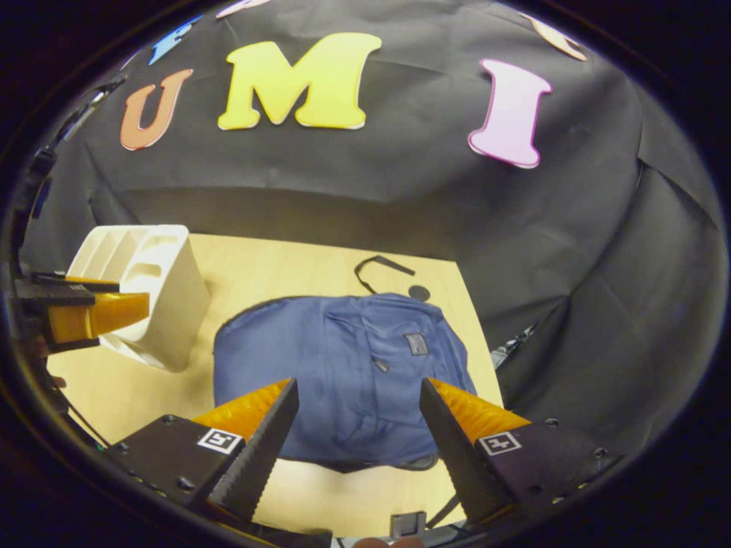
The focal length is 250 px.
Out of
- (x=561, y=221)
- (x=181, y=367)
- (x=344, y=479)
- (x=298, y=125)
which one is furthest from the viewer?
(x=561, y=221)

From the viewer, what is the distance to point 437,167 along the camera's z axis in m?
0.471

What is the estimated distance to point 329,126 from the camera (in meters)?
0.431

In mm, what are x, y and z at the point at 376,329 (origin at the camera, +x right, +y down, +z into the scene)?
(20, 109, 432)

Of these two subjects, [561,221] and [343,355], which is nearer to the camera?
[343,355]

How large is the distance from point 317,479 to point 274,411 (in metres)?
0.304

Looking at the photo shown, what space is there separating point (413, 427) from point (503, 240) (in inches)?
21.75

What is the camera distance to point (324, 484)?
237 mm

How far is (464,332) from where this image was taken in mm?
523

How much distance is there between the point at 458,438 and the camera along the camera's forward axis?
7.7 cm

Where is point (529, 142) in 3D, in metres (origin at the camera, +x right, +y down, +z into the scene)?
(0.352, -0.332, 0.381)

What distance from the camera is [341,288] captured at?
567 mm

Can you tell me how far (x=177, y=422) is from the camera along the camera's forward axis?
61mm

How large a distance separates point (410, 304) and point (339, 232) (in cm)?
29.8

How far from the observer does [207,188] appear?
0.535 metres

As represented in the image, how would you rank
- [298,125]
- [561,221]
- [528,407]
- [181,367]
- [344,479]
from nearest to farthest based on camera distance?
[344,479], [181,367], [298,125], [561,221], [528,407]

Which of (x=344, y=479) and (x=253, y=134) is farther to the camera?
(x=253, y=134)

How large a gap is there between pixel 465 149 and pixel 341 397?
56.0 centimetres

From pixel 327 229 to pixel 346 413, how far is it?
49.3 centimetres

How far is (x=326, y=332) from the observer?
1.346 feet

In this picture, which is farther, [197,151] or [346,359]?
[197,151]

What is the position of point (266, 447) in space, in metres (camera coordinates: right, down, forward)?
(-0.043, 0.085, 0.077)

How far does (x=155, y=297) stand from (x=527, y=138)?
75.0cm
